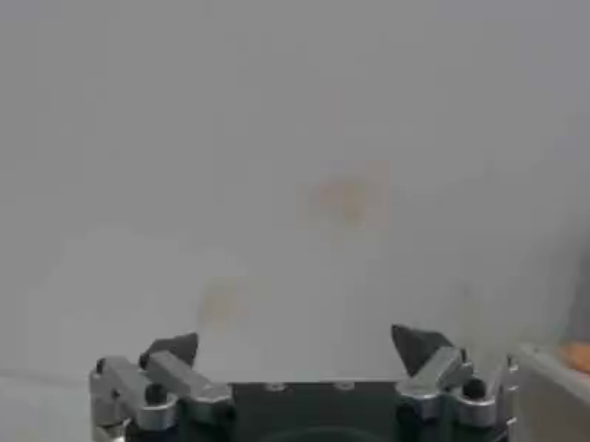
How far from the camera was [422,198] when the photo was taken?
653 mm

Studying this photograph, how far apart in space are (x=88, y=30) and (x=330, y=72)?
1.012 feet

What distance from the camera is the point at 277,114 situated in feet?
2.038

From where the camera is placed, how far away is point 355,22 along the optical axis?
0.628 m

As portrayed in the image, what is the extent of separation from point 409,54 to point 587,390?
17.40 inches

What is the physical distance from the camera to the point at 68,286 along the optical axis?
1.989 feet

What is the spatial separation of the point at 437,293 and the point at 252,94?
1.186 feet

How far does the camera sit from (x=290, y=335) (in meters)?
0.646

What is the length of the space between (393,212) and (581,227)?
272mm

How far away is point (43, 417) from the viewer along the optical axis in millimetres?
531

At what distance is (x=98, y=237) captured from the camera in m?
0.607

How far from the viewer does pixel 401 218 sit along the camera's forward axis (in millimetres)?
651

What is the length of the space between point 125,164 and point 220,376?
0.302 metres

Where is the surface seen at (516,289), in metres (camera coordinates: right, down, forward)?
(0.306, 0.094, 0.680)

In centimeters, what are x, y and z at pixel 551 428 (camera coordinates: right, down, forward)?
(36.6, 29.6, 69.6)

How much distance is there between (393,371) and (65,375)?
437mm

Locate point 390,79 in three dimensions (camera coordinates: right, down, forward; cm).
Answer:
(12.3, -18.3, 63.6)

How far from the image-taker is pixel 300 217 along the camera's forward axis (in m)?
0.634
